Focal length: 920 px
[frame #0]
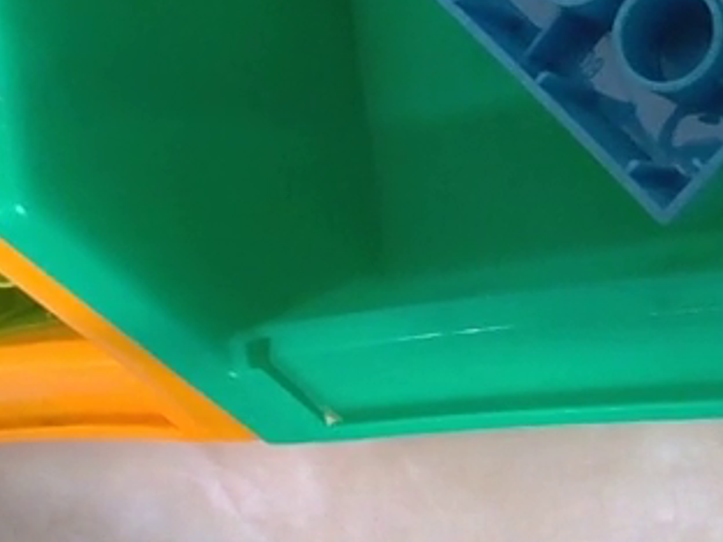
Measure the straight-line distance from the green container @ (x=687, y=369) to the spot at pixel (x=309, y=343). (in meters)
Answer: 0.055
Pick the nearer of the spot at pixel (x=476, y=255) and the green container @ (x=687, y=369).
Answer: green container @ (x=687, y=369)
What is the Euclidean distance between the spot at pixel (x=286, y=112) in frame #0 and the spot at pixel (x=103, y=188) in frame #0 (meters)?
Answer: 0.041
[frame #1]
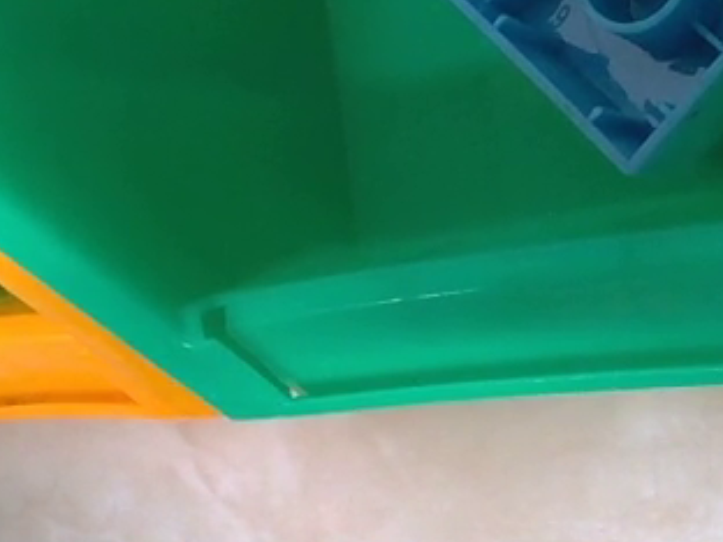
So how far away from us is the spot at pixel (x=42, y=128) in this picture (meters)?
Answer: 0.120
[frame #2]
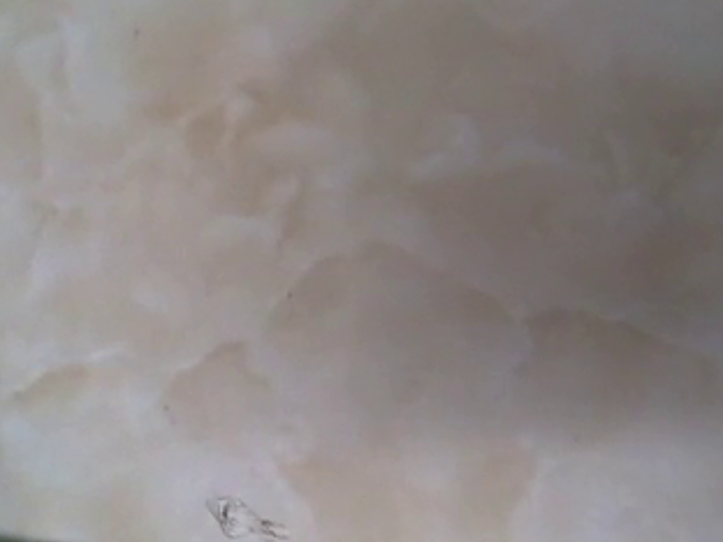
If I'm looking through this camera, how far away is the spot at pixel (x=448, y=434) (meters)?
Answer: 0.142
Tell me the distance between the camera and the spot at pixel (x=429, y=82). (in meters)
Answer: 0.141
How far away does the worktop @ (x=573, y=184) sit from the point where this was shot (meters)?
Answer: 0.130
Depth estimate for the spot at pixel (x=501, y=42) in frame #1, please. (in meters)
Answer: 0.102
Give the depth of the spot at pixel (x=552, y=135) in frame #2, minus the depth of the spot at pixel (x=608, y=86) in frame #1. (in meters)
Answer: 0.027
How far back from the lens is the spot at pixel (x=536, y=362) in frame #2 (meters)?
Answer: 0.134
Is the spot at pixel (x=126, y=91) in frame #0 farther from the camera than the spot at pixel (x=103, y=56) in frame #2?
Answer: No.
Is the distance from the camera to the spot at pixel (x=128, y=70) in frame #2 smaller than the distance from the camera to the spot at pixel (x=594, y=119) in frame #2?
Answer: No.
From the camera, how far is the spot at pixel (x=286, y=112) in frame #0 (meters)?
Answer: 0.158
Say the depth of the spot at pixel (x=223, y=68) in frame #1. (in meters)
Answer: 0.148
